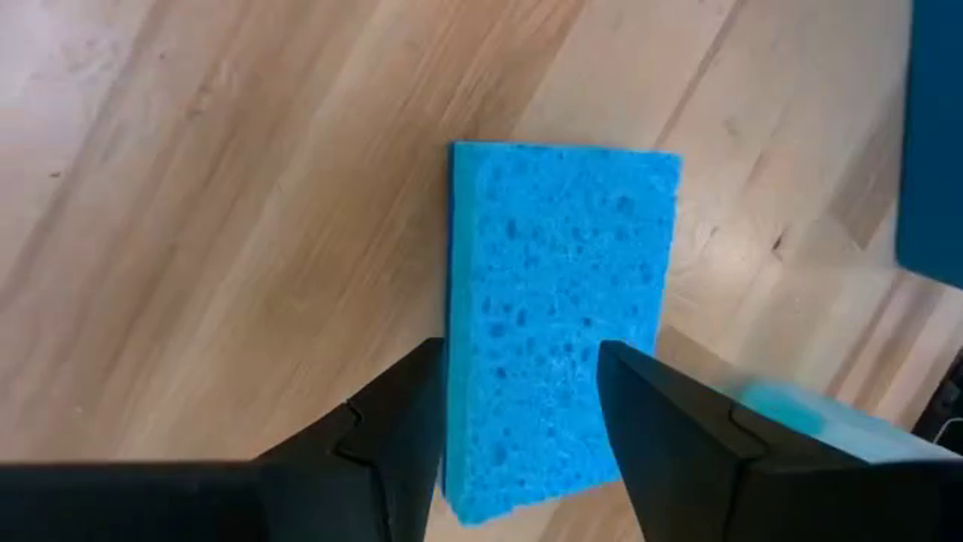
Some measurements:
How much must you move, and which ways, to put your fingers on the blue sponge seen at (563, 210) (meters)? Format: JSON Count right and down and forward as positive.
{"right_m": 0.009, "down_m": -0.030, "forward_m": 0.018}
